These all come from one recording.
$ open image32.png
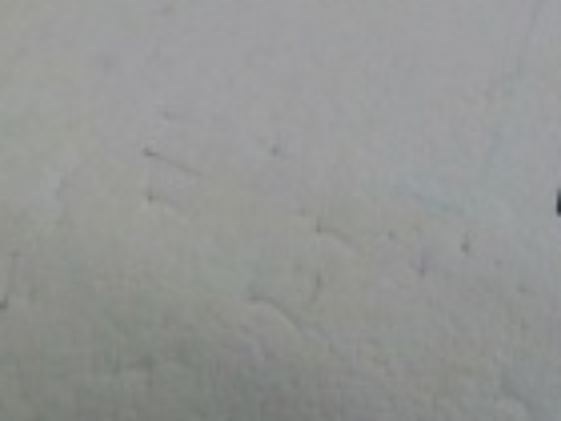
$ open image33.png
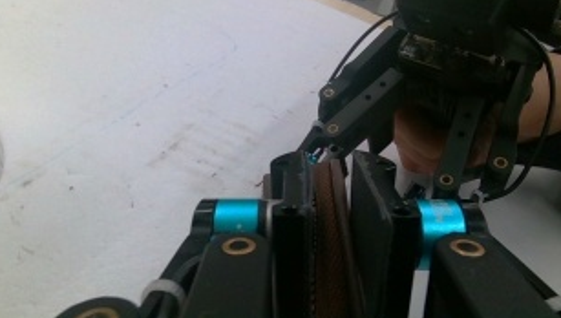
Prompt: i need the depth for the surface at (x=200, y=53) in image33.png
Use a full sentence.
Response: The depth at the surface at (x=200, y=53) in image33.png is 32.8 centimeters.

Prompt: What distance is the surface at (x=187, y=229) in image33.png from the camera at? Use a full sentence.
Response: From the lens, the surface at (x=187, y=229) in image33.png is about 19.0 centimeters away.

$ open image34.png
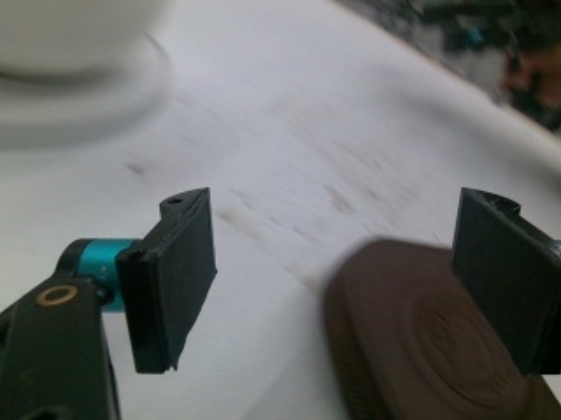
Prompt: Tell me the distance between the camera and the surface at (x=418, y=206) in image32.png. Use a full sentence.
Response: The depth at the surface at (x=418, y=206) in image32.png is 17.5 centimeters.

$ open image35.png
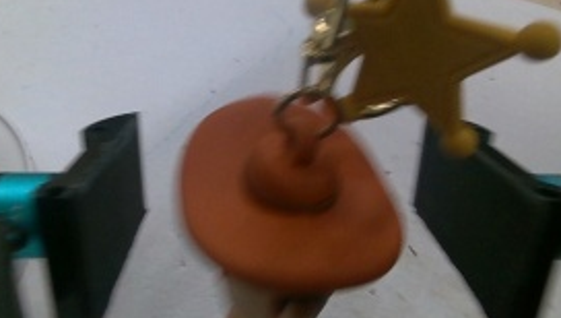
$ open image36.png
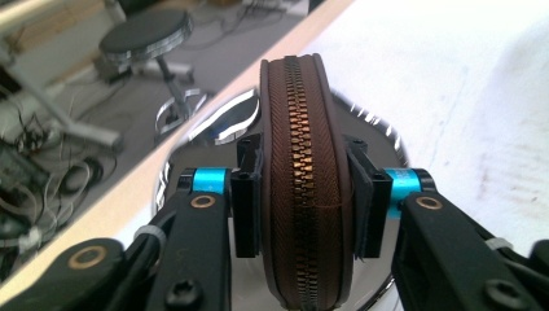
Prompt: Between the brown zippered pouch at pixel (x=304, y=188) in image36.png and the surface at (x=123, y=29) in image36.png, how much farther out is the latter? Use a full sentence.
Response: The depth gap between the brown zippered pouch at pixel (x=304, y=188) in image36.png and the farther surface at (x=123, y=29) in image36.png is 87.5 centimeters.

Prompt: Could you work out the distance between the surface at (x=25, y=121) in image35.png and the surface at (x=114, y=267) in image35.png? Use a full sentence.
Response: The distance from the surface at (x=25, y=121) in image35.png to the surface at (x=114, y=267) in image35.png is 16.3 centimeters.

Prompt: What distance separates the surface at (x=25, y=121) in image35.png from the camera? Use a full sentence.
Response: The image puts the surface at (x=25, y=121) in image35.png at a depth of 21.6 centimeters.

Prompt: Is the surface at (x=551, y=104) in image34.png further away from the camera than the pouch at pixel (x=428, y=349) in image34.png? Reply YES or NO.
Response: YES

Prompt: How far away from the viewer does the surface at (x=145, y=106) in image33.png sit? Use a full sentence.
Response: The distance from the camera to the surface at (x=145, y=106) in image33.png comes out to 25.7 centimeters.

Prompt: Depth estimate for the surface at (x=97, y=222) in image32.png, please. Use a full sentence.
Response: The depth at the surface at (x=97, y=222) in image32.png is 16.9 centimeters.

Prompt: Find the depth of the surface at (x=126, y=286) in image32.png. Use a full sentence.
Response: The distance between the lens and the surface at (x=126, y=286) in image32.png is 16.2 centimeters.

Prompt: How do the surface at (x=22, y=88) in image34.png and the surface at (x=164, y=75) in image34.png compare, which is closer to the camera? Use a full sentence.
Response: Of the surface at (x=22, y=88) in image34.png and the surface at (x=164, y=75) in image34.png, the shallower in depth is the surface at (x=22, y=88) in image34.png.

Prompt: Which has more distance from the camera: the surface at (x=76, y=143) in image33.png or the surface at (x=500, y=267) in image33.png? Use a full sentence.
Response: Seen from the camera, of the surface at (x=500, y=267) in image33.png and the surface at (x=76, y=143) in image33.png the further one is the surface at (x=76, y=143) in image33.png.

